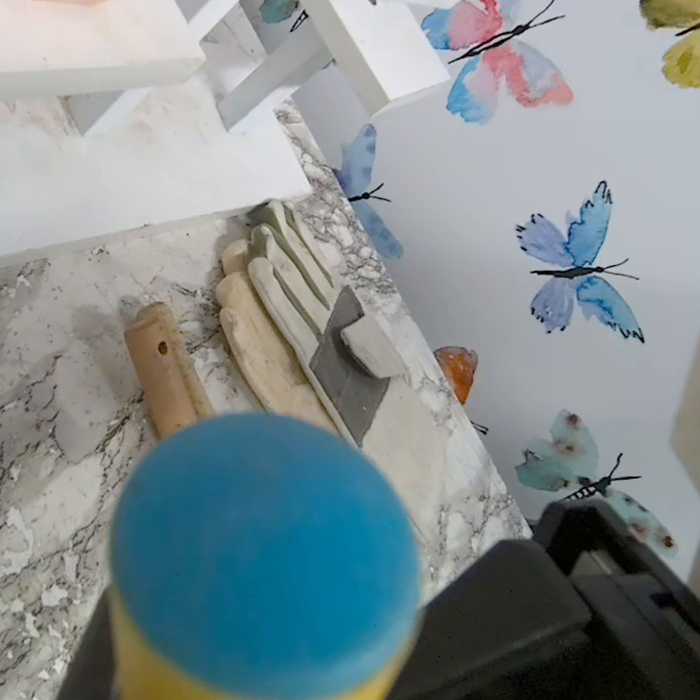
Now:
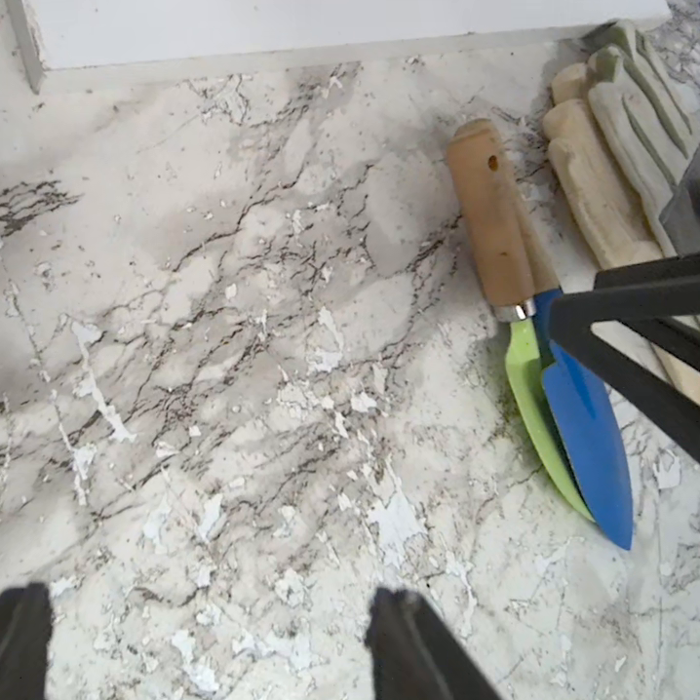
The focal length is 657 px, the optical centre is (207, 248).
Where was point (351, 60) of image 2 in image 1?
[38, 259]
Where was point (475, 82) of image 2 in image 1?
[156, 263]
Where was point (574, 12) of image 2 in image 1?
[234, 197]
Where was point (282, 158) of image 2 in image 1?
out of view
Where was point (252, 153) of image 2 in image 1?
out of view
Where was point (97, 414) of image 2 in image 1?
out of view
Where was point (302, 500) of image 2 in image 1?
out of view
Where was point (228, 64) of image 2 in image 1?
out of view
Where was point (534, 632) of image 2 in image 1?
out of view
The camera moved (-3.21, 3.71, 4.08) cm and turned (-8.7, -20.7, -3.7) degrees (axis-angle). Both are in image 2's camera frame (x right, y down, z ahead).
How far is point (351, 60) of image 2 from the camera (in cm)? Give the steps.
In image 1: (38, 259)
Lens distortion: small, but non-square pixels can throw off triangulation
Depth by eye ≈ 34.1 cm
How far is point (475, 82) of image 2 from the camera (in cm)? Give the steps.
In image 1: (156, 263)
Lens distortion: small, but non-square pixels can throw off triangulation
Depth by eye ≈ 38.5 cm
